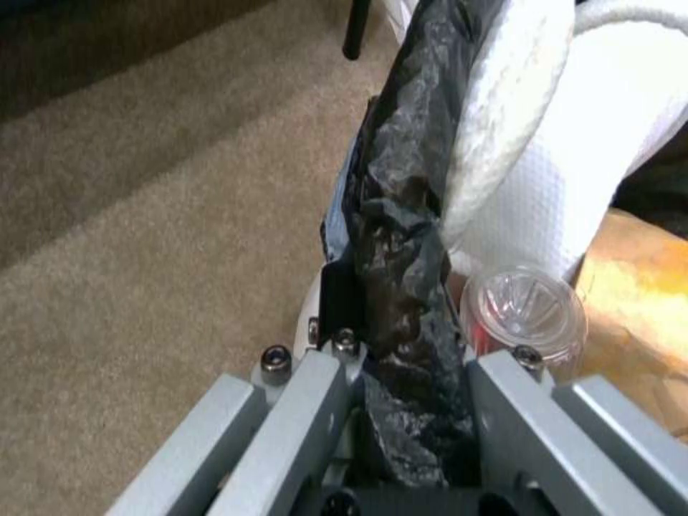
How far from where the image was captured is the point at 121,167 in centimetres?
38.4

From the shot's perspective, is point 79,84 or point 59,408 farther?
point 79,84

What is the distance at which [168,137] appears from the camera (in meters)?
0.408

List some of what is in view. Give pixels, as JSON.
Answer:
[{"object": "clear-lidded red cup", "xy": [524, 309]}]

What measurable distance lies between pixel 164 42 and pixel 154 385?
326 millimetres

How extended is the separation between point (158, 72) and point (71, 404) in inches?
11.70

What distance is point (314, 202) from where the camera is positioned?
0.425 meters

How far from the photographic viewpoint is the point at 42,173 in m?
0.363

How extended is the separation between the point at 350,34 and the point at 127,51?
288 mm

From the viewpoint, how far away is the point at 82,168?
37.4 centimetres

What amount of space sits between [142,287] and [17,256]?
113mm

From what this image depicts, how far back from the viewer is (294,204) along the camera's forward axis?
0.418m

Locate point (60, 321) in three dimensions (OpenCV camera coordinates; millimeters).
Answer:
(-262, 46, 324)

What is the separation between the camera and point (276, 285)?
38.2 cm

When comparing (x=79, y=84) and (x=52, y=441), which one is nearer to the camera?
(x=52, y=441)

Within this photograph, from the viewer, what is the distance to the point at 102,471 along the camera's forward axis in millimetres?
296

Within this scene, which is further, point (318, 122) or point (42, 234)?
point (318, 122)

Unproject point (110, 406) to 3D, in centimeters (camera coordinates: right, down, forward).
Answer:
(-20.7, 10.2, 31.2)
